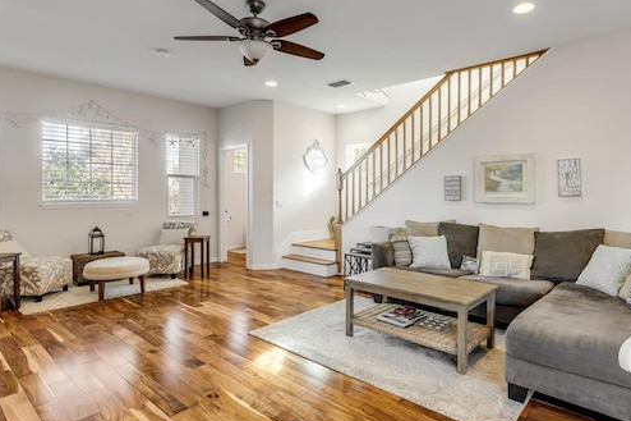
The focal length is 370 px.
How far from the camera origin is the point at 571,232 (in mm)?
3598

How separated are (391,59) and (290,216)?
344 centimetres

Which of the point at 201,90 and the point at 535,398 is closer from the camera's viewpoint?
the point at 535,398

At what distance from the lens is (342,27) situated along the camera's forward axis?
3.51 m

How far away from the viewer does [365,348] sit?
318 centimetres

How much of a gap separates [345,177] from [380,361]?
377 cm

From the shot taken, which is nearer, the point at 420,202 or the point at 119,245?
the point at 420,202

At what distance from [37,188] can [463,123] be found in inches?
229

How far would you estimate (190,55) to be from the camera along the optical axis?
172 inches

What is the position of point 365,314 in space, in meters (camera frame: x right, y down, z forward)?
(0.47, 0.93, 3.36)

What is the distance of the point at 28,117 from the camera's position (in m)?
5.25

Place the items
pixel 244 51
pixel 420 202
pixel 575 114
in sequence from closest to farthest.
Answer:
1. pixel 244 51
2. pixel 575 114
3. pixel 420 202

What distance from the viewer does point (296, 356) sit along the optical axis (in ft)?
10.2

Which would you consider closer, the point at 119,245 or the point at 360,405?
the point at 360,405

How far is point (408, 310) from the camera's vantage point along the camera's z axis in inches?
131

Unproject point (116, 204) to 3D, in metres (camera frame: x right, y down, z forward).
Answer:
(-3.08, -0.11, 6.05)

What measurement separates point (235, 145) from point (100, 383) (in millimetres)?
4726

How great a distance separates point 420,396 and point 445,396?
0.16 metres

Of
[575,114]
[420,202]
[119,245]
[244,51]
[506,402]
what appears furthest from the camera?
[119,245]

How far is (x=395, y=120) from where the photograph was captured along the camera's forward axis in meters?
6.76

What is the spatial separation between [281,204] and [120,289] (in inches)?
107

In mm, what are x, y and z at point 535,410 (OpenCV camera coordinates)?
(1385, 1244, 2253)

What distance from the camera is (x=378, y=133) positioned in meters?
7.02
